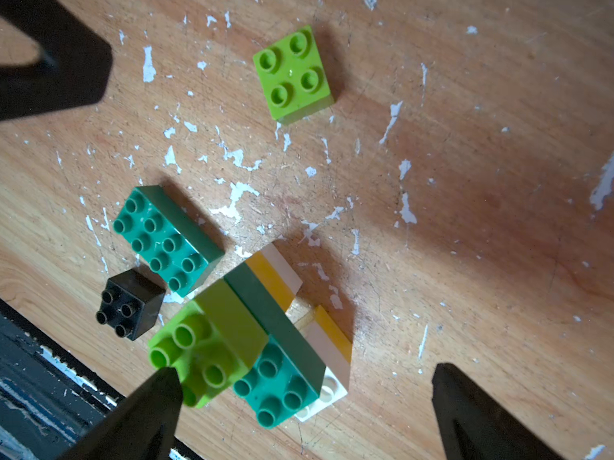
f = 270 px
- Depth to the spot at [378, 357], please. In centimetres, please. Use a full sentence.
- Looking through the camera, the spot at [378, 357] is about 16.7 centimetres away.
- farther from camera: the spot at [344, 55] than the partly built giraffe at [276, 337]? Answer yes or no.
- Yes.
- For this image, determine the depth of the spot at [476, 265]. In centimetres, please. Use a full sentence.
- Relative to the camera, the spot at [476, 265] sits at a depth of 14.6 centimetres.
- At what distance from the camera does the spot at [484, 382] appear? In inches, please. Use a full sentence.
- Along the camera's viewing axis, the spot at [484, 382] is 6.1 inches out.
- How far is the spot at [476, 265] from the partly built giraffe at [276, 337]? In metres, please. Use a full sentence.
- In the real scene, the spot at [476, 265] and the partly built giraffe at [276, 337] are separated by 0.112 metres, point to point.
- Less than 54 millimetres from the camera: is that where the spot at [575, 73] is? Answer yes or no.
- No.
